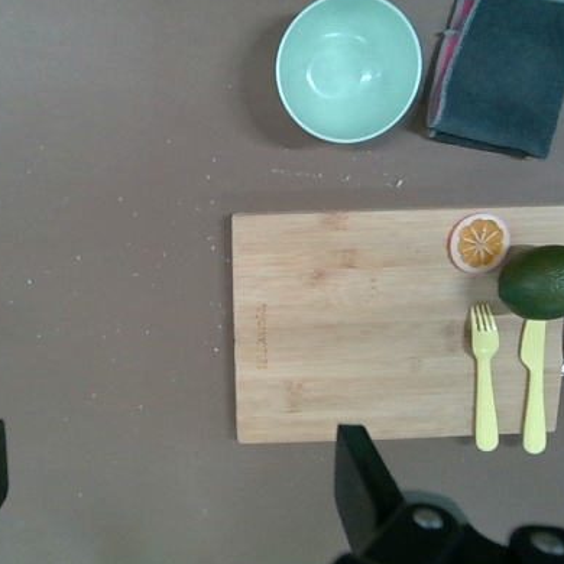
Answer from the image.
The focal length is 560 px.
object width the orange slice at (x=477, y=245)	5.6 centimetres.
estimated 3D distance, the orange slice at (x=477, y=245) to the green bowl at (x=349, y=57)	21.3 centimetres.
